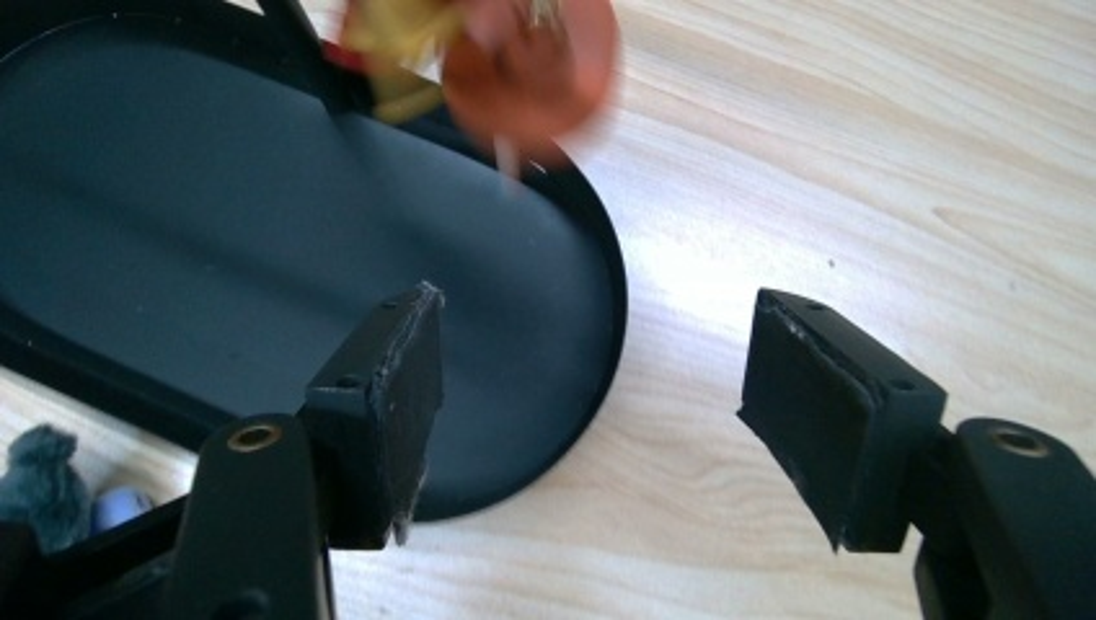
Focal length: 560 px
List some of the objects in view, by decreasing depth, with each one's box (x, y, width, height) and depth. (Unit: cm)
black oval tray: [0, 0, 626, 519], 23.0 cm
light purple object: [90, 486, 63, 49], 19.9 cm
teal plush toy: [0, 424, 90, 129], 18.0 cm

